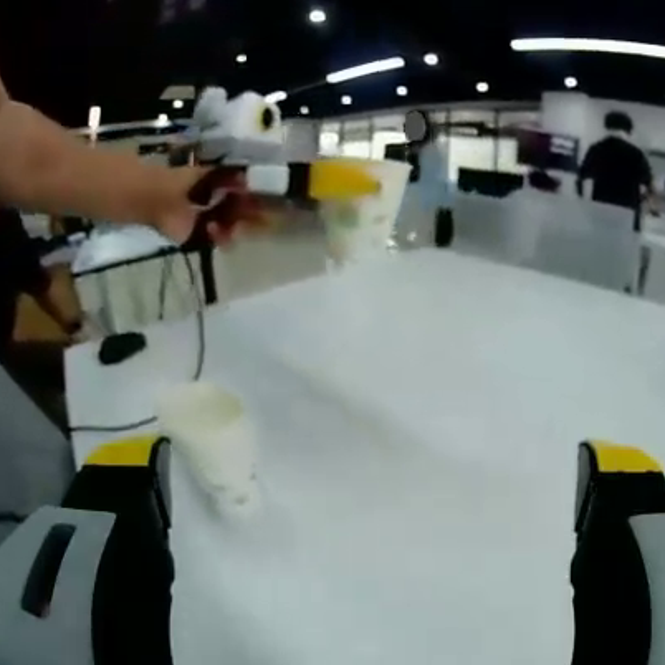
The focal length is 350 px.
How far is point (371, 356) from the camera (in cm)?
54.1
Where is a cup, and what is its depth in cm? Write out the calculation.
Location: (358, 225)
Edge pixels: (328, 201), (394, 219)
Span in the image = √((394 − 328)² + (219 − 201)²) = 68 px
Real span ≈ 5.3 cm
Depth = focal length × real span / span in the image = 350 × 5.3 / 68 = 27.3 cm
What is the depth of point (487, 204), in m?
2.096
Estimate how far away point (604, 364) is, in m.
0.495
